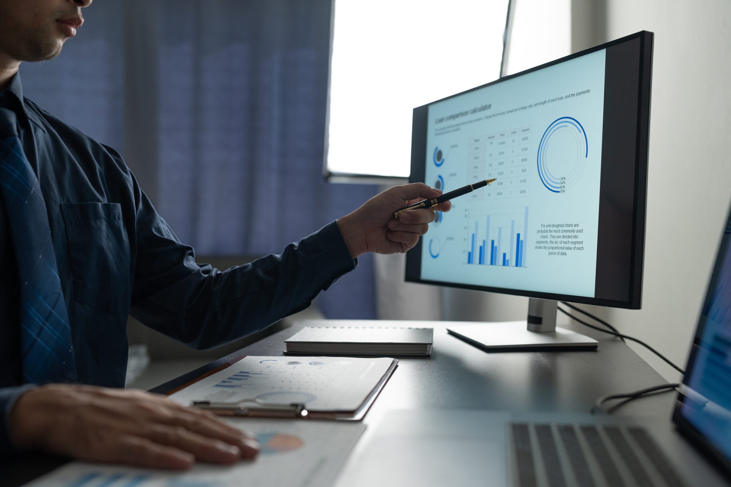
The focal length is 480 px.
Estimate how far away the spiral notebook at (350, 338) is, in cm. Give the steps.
Endpoints: (285, 340), (433, 340)
True span ≈ 22.6 cm
Span in pixels = 433 − 285 = 148 px
Depth = focal length × true span / span in pixels = 480 × 22.6 / 148 = 73.3 cm
